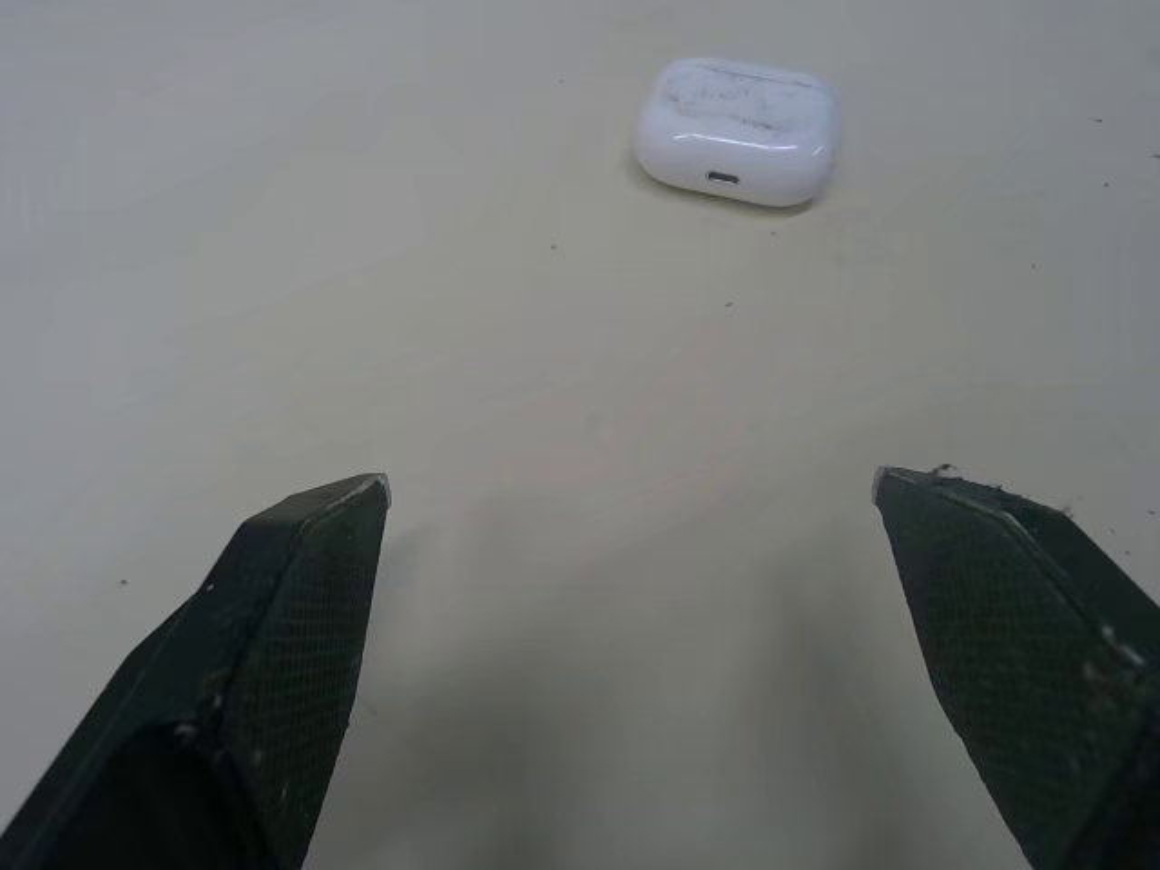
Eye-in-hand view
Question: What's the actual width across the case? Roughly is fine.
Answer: My estimate is 46 mm.

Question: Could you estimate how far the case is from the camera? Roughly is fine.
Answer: 161 mm.

